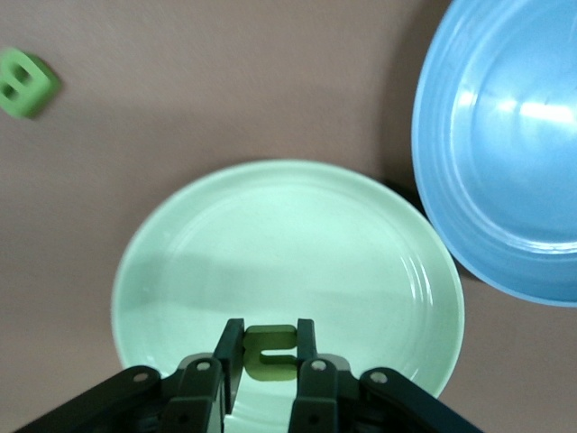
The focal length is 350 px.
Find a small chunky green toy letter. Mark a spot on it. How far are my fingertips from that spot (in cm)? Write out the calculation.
Where the fingertips would meet: pixel (269, 352), depth ≈ 16.4 cm
Small chunky green toy letter: pixel (29, 85), depth ≈ 18.2 cm
Ahead = object depth − fingertip depth = 18.2 − 16.4 = 1.8 cm
Right of the fingertips ≈ -12.8 cm
Down from the fingertips ≈ -13.3 cm
Straight-line distance = √(ahead² + right² + down²) = √(1.8² + (-12.8)² + (-13.3)²) = 18.5 cm
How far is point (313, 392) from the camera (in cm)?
10.1
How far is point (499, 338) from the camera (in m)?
0.23
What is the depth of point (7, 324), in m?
0.23
